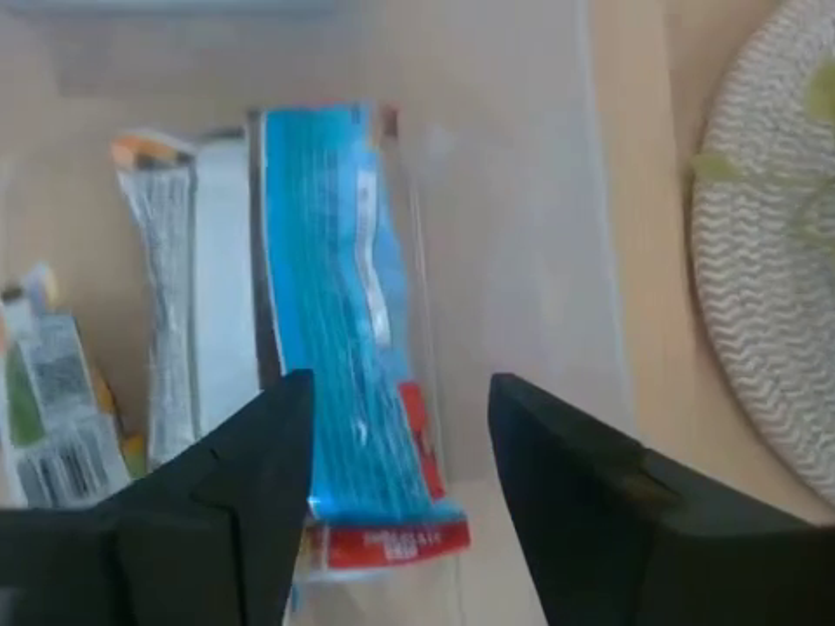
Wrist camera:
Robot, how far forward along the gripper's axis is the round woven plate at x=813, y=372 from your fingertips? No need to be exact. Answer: 2in
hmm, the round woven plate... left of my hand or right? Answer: Right
